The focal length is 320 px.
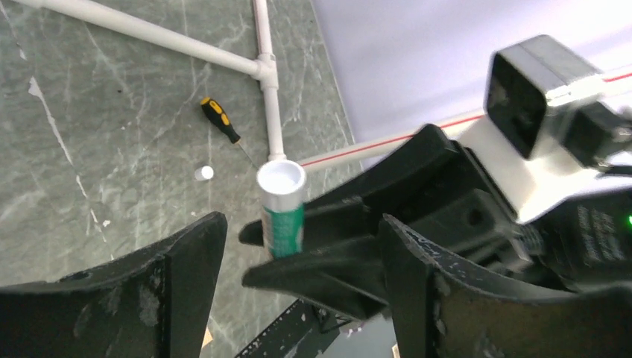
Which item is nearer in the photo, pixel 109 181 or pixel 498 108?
pixel 498 108

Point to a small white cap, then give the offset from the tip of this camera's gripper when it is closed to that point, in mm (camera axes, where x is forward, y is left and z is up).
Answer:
(203, 174), offset (317, 157, 28)

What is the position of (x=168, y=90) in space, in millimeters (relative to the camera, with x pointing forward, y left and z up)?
(466, 214, 132)

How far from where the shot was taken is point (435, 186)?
0.566ft

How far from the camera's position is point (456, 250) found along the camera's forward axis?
139mm

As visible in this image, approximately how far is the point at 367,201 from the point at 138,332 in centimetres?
12.4

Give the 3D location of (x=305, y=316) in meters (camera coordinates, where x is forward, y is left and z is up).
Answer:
(0.601, 0.017, -0.253)

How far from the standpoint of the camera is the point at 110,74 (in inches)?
16.12

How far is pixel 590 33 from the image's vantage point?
56.1 centimetres

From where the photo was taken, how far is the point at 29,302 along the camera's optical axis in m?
0.047

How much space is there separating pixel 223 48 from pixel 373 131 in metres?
0.446

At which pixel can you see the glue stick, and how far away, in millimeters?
(282, 212), 134 millimeters

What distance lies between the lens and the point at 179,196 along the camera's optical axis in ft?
1.489

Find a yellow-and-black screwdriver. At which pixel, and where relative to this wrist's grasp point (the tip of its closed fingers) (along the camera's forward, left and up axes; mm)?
(219, 120), offset (354, 144, 112)

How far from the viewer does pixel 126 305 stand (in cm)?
7.1

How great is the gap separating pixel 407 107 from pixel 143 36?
578 mm

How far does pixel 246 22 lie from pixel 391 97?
0.386m

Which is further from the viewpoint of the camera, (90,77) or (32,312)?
(90,77)

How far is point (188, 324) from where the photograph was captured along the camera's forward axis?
105mm

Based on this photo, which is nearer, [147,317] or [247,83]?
[147,317]
